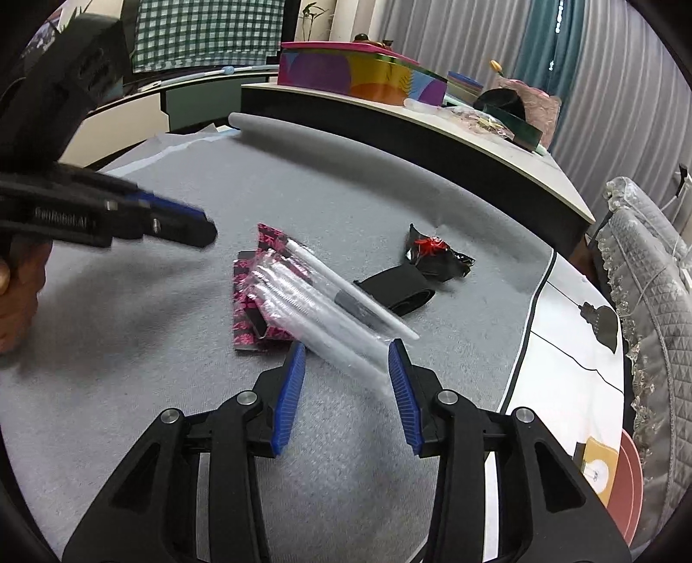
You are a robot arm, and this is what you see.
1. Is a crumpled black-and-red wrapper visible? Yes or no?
Yes.
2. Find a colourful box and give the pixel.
(359, 74)
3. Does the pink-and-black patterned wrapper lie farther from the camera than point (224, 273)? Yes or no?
No.
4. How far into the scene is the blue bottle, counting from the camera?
Can't see any blue bottle.
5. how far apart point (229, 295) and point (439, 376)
149 millimeters.
